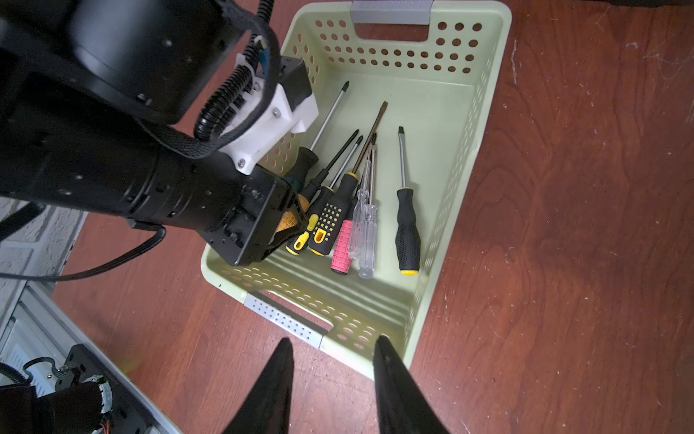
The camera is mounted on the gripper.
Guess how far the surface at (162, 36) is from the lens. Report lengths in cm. Depth: 9.6 centimeters.
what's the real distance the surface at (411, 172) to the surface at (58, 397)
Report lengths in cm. Around 51.2 centimeters, point to point.
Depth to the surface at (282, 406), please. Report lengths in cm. Roughly 7.5 centimeters.
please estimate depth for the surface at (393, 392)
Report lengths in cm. I'd say 6.8 centimeters.
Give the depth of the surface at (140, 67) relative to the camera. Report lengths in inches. Roughly 3.7 inches from the viewpoint.
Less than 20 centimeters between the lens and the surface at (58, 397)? Nope.
